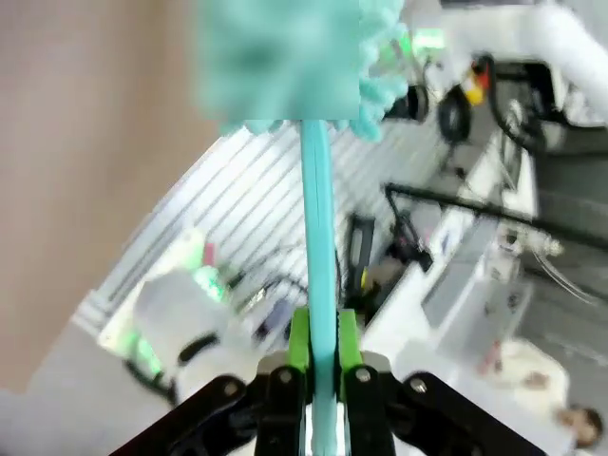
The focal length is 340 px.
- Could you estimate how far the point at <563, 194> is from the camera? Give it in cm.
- 254.9 cm
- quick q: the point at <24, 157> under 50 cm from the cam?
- yes
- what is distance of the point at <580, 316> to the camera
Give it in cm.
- 201.4 cm
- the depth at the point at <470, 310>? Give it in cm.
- 99.9 cm
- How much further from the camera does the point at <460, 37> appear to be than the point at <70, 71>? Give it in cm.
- 35.1 cm
